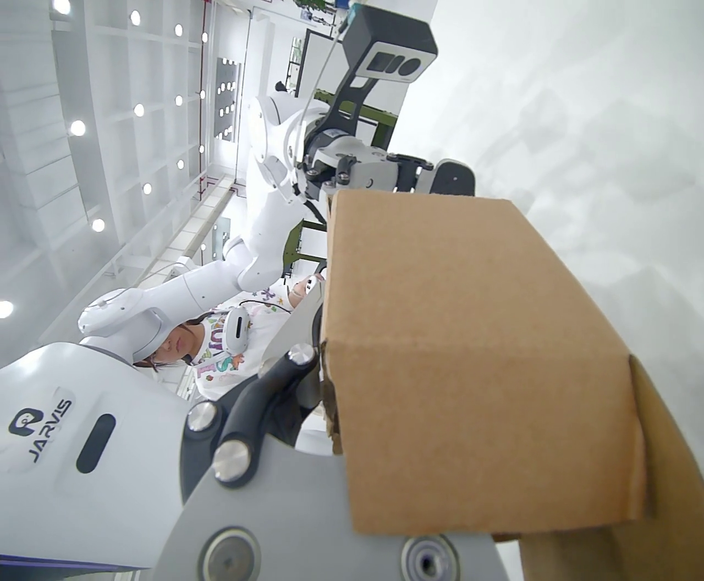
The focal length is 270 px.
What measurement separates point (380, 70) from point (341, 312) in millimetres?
211

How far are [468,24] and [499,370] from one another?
1.556ft

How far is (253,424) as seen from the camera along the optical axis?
0.062m

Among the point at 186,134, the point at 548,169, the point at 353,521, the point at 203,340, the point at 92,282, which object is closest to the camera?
the point at 353,521

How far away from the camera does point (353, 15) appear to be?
175 millimetres

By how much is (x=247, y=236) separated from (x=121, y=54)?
583.8 centimetres

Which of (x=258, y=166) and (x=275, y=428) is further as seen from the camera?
(x=258, y=166)

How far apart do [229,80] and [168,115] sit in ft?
5.181

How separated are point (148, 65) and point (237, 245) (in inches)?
240.61

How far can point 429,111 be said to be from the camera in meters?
0.416

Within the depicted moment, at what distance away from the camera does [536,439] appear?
0.184 feet

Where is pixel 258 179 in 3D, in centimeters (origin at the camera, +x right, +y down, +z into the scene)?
(-13.0, -14.4, 38.9)

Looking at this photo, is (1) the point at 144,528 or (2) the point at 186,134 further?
(2) the point at 186,134

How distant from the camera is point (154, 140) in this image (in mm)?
4957

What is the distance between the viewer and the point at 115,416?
32.2 centimetres

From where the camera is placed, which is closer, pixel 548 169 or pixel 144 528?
pixel 548 169

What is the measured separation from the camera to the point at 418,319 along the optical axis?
67 millimetres

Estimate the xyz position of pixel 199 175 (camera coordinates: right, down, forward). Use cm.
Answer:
(-359.2, -245.5, 636.3)

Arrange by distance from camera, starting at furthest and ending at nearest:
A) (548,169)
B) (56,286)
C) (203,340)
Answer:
(56,286)
(203,340)
(548,169)

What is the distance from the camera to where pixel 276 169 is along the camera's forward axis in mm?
344

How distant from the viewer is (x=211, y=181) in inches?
255.82

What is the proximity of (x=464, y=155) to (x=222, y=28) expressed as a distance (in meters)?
7.530

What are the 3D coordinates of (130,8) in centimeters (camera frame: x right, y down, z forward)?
(-331.8, -411.8, 354.8)
